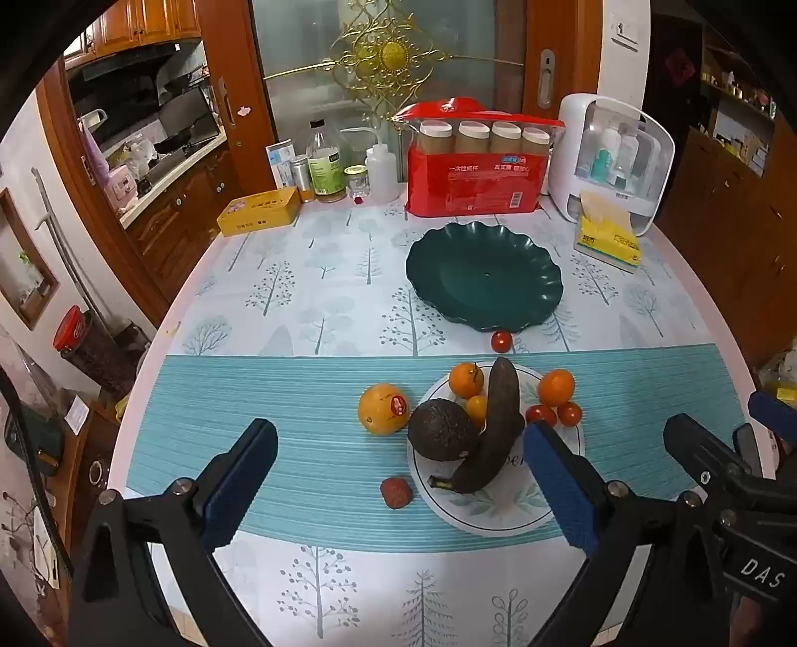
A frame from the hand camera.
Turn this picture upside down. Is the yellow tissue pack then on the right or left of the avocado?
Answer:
Left
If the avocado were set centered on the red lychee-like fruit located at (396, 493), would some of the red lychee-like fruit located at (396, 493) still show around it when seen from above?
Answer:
No
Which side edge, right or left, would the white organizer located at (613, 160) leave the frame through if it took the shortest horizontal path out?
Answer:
Right
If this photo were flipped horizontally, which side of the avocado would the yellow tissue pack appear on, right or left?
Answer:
Left
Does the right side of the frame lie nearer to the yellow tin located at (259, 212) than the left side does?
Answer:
No
